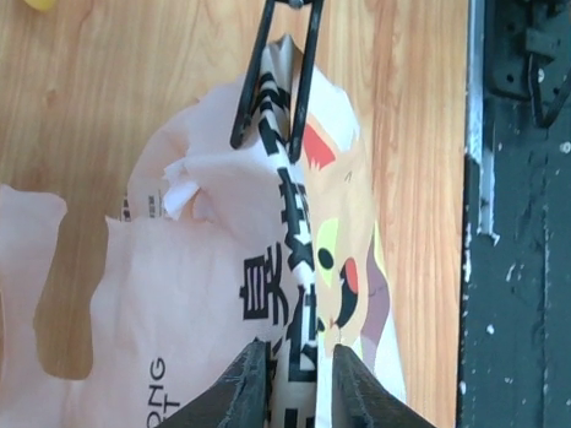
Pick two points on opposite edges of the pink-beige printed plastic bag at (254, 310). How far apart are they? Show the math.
Real span ≈ 19.5 cm
Opposite edges: (4, 310), (390, 310)
Apparent span = 390 − 4 = 386 px
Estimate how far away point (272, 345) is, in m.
0.143
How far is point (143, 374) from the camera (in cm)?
17.6
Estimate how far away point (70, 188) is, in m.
0.286
